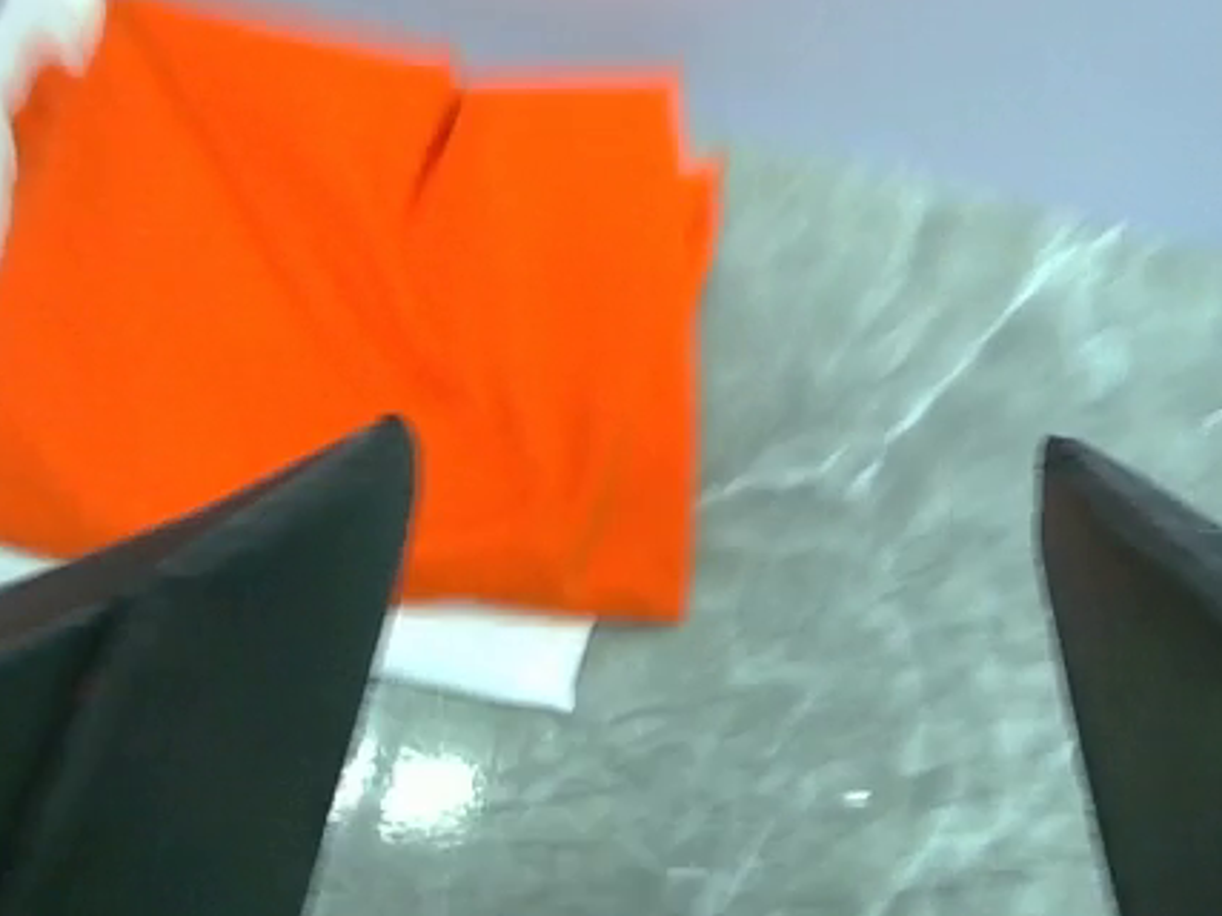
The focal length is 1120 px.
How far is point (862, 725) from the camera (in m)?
0.416
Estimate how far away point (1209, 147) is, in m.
0.503
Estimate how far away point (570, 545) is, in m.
0.370
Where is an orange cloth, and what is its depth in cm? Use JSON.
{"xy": [284, 239], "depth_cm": 37.6}
